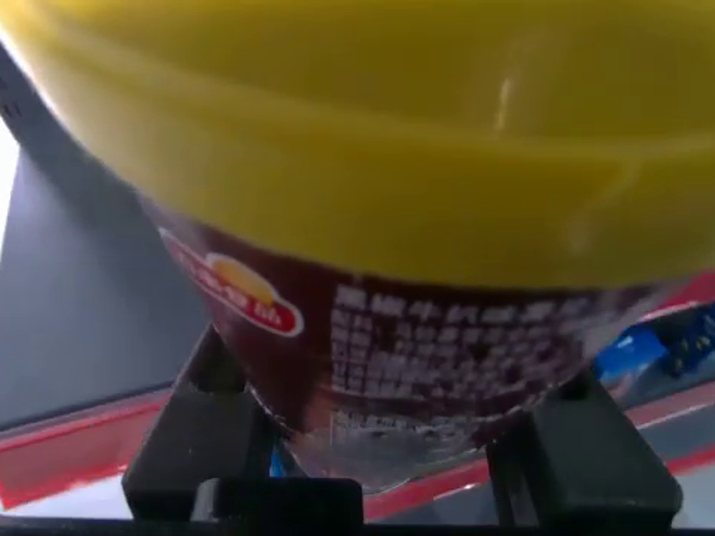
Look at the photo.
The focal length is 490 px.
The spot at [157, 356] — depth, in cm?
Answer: 28.0 centimeters
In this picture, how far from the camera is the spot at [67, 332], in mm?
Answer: 285 millimeters
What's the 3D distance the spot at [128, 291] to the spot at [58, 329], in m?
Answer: 0.047 meters
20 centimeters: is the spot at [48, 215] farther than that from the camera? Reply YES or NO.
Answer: YES
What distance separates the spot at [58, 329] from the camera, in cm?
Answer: 28.6 centimeters
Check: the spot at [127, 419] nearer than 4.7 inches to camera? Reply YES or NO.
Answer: NO
